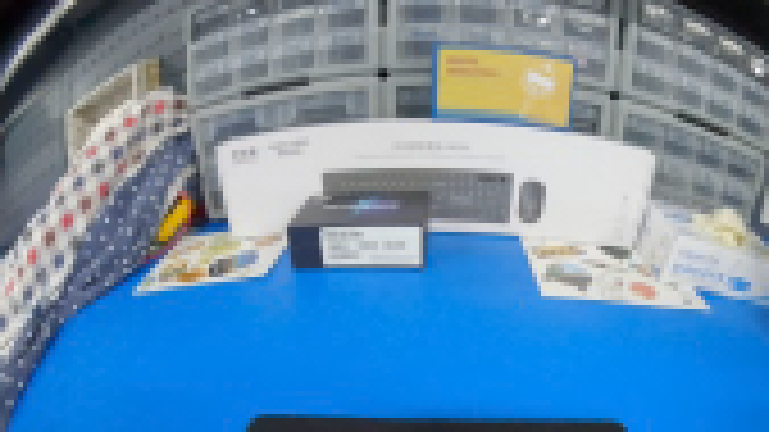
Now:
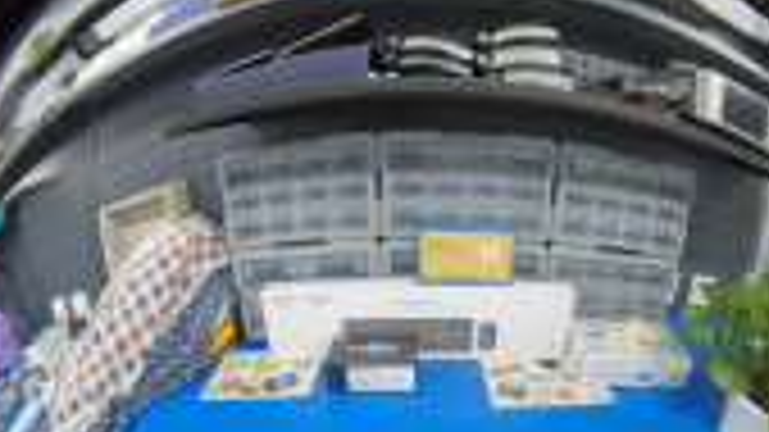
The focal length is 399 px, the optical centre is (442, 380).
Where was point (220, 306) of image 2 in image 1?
[173, 179]
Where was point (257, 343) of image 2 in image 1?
[219, 223]
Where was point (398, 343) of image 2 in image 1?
[399, 201]
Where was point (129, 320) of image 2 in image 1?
[61, 206]
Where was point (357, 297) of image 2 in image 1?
[344, 141]
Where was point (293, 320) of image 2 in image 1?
[257, 179]
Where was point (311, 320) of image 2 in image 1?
[281, 177]
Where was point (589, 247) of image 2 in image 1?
[666, 110]
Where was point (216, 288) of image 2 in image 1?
[169, 158]
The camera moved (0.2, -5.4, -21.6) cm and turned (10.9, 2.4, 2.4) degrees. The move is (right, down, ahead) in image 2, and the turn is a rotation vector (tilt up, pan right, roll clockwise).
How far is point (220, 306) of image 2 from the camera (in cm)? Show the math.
Match in image 1: (173, 179)
Lens distortion: too large to triangulate
Depth by eye ≈ 66.6 cm
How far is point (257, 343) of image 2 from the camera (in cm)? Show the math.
Match in image 1: (219, 223)
Lens distortion: too large to triangulate
Depth by eye ≈ 75.2 cm
